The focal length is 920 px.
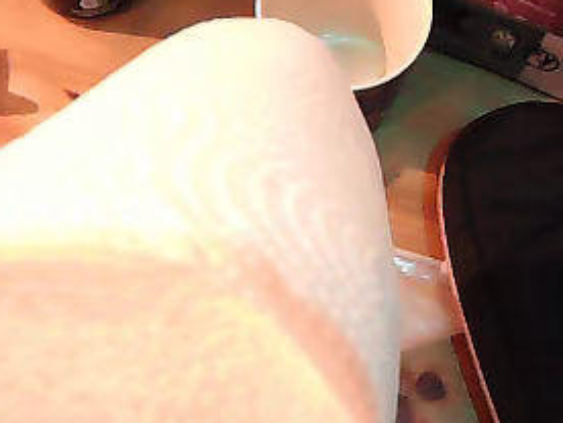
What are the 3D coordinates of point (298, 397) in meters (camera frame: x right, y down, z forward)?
(0.002, 0.019, 0.092)

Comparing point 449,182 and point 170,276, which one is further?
point 449,182

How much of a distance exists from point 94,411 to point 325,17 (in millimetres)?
417

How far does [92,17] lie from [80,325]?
0.46 metres

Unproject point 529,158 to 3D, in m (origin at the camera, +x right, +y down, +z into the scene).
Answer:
(0.119, -0.025, 0.451)

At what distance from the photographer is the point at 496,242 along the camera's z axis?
17.39 inches

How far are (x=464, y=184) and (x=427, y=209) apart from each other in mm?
41

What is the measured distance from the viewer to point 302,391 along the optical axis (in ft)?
0.30

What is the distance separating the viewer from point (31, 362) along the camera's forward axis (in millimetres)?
92

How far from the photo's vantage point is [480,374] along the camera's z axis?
1.431ft

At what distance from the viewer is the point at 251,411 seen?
0.09 metres

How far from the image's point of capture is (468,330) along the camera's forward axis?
443 millimetres

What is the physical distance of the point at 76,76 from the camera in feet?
1.68

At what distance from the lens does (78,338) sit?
0.09m

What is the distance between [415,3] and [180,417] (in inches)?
14.97

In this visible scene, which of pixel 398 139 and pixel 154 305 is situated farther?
pixel 398 139

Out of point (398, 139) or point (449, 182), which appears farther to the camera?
point (398, 139)

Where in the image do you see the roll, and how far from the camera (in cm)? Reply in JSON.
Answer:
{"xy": [111, 366], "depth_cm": 9.2}
